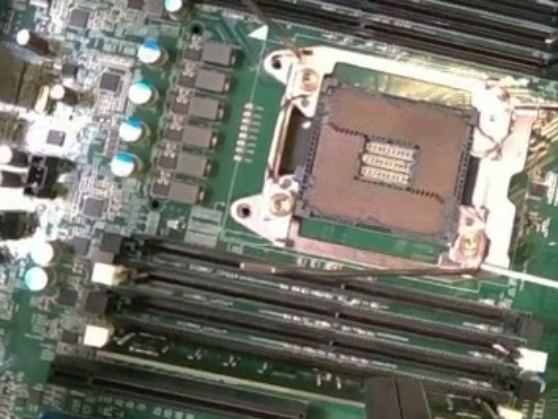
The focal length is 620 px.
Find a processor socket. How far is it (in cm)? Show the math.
Position in the image: (382, 153)
Edges: (311, 146), (464, 175)
Size in the image = √((464 − 311)² + (175 − 146)²) = 156 px
Physical size ≈ 5.8 cm
Depth = focal length × physical size ÷ size in the image = 620 × 5.8 ÷ 156 = 23.1 cm
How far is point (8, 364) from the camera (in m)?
0.221
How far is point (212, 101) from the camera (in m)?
0.225
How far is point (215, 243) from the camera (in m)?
0.228
